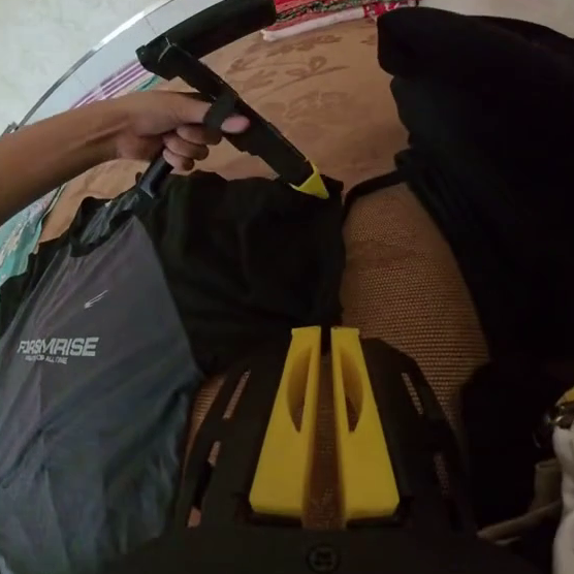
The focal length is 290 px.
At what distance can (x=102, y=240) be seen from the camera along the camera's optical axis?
44.8cm

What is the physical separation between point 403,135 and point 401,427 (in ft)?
1.14

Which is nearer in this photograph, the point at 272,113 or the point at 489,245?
the point at 489,245

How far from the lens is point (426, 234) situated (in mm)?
222

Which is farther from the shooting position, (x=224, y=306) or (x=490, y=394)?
(x=224, y=306)

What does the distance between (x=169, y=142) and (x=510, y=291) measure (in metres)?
0.29

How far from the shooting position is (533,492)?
3.49 inches

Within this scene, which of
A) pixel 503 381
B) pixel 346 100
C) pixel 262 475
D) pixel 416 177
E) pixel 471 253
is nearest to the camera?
pixel 262 475

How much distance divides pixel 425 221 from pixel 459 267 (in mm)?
56

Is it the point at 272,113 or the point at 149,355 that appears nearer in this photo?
the point at 149,355

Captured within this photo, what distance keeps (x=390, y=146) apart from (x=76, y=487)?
52.3 centimetres

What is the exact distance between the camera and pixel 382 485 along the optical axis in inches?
2.13

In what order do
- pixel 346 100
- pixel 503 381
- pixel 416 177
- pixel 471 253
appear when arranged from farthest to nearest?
1. pixel 346 100
2. pixel 416 177
3. pixel 471 253
4. pixel 503 381

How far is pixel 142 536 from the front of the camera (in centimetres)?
17.5

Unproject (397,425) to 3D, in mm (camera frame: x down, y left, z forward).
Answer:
(37, -30, 69)

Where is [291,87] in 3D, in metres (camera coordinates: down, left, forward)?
(-0.389, 0.001, 0.501)

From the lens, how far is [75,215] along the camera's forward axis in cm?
54.2

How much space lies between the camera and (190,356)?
9.68 inches

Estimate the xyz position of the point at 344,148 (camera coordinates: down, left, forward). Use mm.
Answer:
(-171, -65, 333)

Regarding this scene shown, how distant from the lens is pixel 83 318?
1.177 feet

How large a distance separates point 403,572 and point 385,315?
0.583ft

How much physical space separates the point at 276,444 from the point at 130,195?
54.0 centimetres

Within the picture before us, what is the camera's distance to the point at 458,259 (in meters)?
0.19
